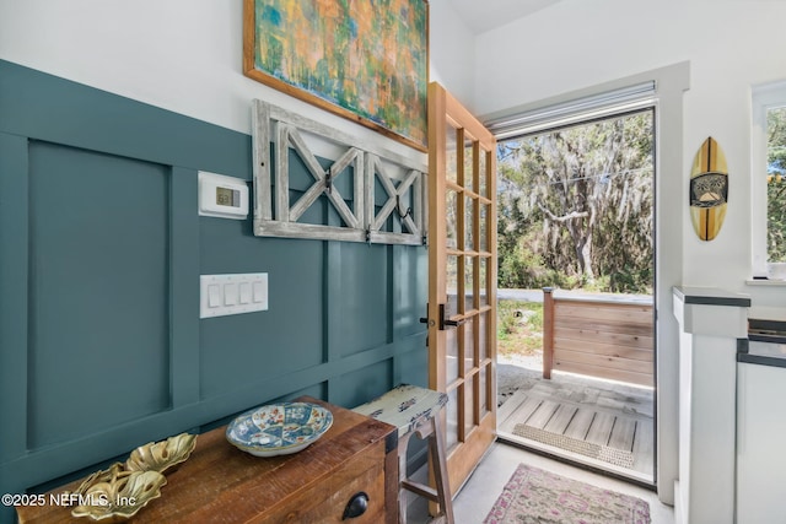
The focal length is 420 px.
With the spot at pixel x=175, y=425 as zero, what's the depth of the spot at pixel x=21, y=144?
-0.160 m
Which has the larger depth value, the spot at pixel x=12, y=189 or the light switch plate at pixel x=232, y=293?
The light switch plate at pixel x=232, y=293
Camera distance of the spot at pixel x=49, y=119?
0.793 m
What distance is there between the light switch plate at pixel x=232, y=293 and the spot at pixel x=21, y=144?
0.482 m
